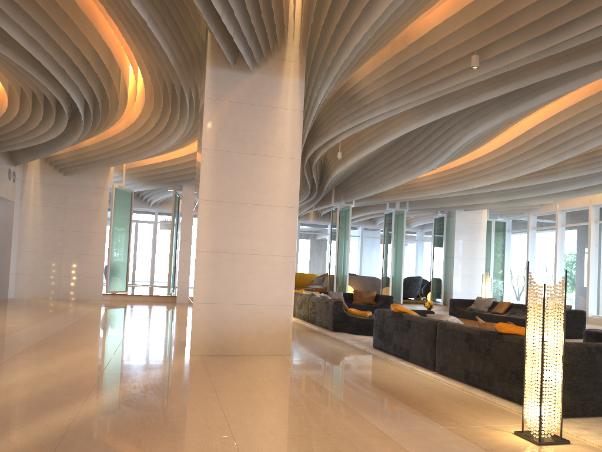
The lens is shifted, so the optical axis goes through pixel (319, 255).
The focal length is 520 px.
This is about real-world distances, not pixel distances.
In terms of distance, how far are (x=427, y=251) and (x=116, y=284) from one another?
1514 centimetres

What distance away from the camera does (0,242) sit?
45.7 ft

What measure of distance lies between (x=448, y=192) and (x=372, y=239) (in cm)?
1104

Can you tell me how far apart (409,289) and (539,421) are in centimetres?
1800

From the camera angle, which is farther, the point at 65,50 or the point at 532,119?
the point at 532,119

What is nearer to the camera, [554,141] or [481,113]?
[481,113]

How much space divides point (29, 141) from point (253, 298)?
7.83 meters

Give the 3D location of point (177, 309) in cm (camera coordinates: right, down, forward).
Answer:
(-358, 135, 1322)

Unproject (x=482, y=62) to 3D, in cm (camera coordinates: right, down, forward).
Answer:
(194, -229, 618)

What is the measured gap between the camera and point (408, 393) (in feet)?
15.5

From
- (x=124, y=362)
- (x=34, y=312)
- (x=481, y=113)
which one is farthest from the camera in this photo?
(x=34, y=312)

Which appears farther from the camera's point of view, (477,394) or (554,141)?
(554,141)

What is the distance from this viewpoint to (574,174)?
11.7 m

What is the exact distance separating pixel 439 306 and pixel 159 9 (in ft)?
48.3

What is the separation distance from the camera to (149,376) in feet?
16.1

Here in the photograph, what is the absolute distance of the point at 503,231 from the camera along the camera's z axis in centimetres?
1923

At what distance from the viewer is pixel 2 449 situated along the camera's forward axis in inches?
112

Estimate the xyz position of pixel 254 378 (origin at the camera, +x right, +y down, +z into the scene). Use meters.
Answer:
(-0.62, 1.19, 5.06)

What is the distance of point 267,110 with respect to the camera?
6.59m

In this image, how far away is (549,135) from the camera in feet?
31.6

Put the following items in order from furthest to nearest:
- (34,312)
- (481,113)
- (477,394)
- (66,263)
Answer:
1. (66,263)
2. (34,312)
3. (481,113)
4. (477,394)

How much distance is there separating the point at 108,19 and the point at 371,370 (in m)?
5.28

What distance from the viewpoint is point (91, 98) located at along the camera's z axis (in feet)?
28.4
